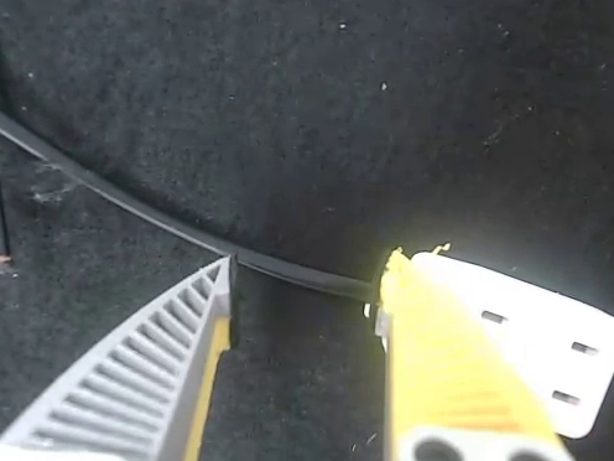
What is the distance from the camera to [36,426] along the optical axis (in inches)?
3.08

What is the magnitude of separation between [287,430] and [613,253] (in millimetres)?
95

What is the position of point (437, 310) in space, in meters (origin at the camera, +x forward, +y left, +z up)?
(0.109, -0.025, -0.015)

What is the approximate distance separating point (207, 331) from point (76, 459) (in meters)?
0.036

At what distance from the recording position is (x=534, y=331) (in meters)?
0.127

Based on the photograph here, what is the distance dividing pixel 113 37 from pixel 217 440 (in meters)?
0.102

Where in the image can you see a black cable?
[124, 202]

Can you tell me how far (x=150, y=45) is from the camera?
130 mm

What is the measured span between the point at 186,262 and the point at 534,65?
9.8 cm

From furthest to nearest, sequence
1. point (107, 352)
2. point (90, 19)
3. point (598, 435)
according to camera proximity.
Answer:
point (598, 435), point (90, 19), point (107, 352)

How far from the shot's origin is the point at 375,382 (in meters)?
0.147

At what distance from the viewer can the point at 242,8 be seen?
0.430 ft

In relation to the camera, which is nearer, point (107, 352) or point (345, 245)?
point (107, 352)

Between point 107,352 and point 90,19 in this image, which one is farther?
point 90,19

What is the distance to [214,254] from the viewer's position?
13.9cm

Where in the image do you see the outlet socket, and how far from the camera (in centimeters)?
(541,341), 12.8 centimeters

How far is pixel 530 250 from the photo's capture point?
0.146 metres

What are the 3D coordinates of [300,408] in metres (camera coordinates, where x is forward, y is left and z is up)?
(0.147, 0.002, -0.045)

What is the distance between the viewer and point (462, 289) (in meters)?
0.125
